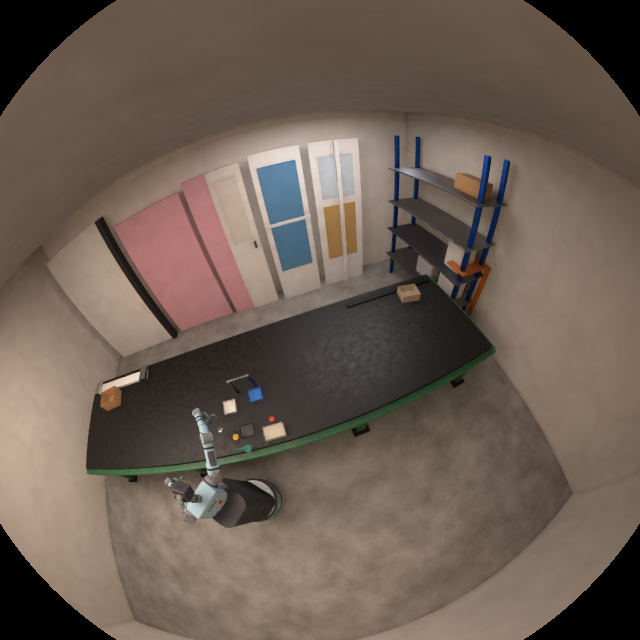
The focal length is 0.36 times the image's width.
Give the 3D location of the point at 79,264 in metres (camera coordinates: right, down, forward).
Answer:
(-3.777, -0.872, 2.073)

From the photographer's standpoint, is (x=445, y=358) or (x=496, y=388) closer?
(x=445, y=358)

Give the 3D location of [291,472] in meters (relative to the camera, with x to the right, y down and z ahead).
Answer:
(-0.321, 1.718, 2.167)

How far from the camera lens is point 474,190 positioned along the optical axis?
1.778 meters

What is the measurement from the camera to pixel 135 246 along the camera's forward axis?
2448 millimetres

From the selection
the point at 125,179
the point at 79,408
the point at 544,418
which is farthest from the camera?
the point at 79,408

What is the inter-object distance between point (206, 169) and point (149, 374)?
9.120 ft

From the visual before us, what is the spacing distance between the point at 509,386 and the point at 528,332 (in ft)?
2.904

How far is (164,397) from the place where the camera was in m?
2.012

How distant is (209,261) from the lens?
3356 millimetres

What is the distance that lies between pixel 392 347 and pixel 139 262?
3660 millimetres

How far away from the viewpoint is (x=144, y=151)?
1.087 meters

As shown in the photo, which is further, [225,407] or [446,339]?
[446,339]

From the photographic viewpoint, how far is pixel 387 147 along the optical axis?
284.6 cm

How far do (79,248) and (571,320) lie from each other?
6365mm

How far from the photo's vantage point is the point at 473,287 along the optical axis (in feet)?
8.829

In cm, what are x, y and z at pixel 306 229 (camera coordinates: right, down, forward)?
(-20.2, -135.3, 323.4)

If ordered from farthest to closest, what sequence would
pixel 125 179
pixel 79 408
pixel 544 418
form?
pixel 79 408 → pixel 125 179 → pixel 544 418

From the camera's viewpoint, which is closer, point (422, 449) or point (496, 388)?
point (422, 449)

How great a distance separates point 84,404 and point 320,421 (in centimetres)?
406.0

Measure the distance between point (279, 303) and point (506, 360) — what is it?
3.822 meters

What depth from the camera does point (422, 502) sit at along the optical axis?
1.726 meters

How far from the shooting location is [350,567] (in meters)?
1.333
